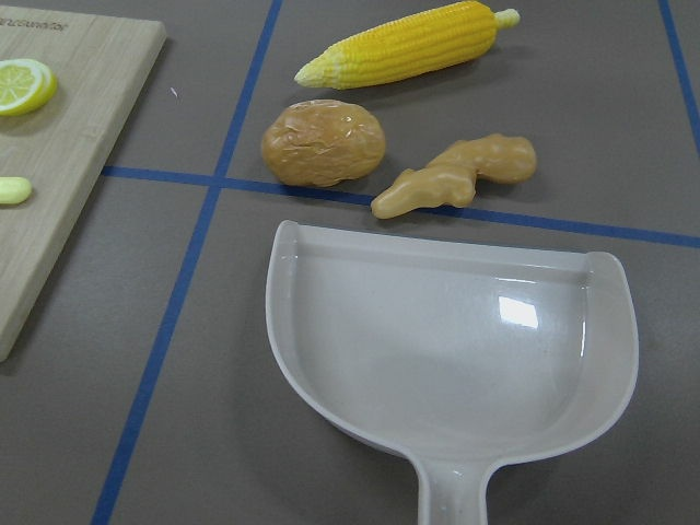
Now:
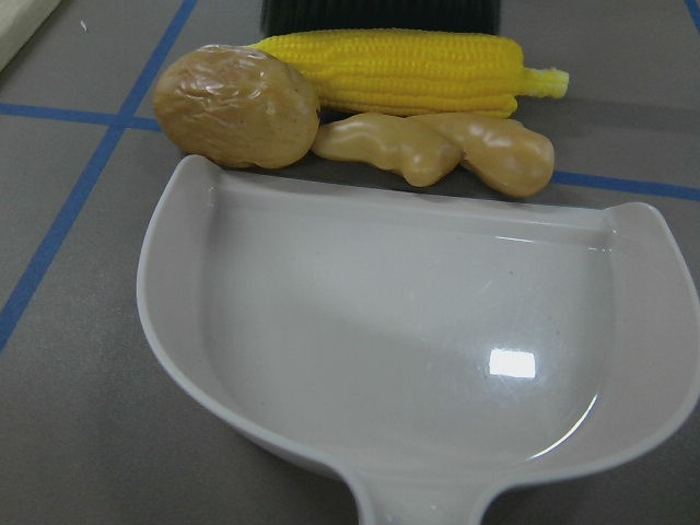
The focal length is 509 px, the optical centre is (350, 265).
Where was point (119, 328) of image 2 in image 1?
[238, 350]
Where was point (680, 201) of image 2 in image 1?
[648, 244]
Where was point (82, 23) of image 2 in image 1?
[173, 90]
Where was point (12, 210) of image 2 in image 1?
[149, 259]
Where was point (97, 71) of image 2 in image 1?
[192, 136]
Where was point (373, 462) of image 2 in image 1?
[417, 443]
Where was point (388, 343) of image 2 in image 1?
[425, 360]
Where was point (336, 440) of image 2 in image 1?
[391, 428]
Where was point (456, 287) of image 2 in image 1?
[473, 317]
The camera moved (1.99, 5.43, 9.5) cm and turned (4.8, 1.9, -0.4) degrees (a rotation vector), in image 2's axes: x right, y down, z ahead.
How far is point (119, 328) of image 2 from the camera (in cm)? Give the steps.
In image 1: (238, 350)
Lens distortion: small
Without the rotation = (238, 350) rotated by (-4.8, -1.9, 0.4) degrees = (217, 395)
Shift in x = 217 - 119 = 98 px
Pixels from centre = 217 - 350 = -133 px
Depth = (focal length × move right - pixels from centre × move ahead) / shift = (509 × 1.99 - (-133) × 9.5) / 98 = (1012.91 - (-1263.5)) / 98 = 2276.41 / 98 = 23.2 cm
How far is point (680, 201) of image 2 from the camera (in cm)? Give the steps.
In image 1: (648, 244)
Lens distortion: small
Without the rotation = (648, 244) rotated by (-4.8, -1.9, 0.4) degrees = (626, 289)
Shift in y = 289 - 201 = 88 px
Pixels from centre = 289 - 265 = 24 px
Depth = (focal length × move down - pixels from centre × move ahead) / shift = (509 × 5.43 - 24 × 9.5) / 88 = (2763.87 - 228) / 88 = 2535.87 / 88 = 28.8 cm
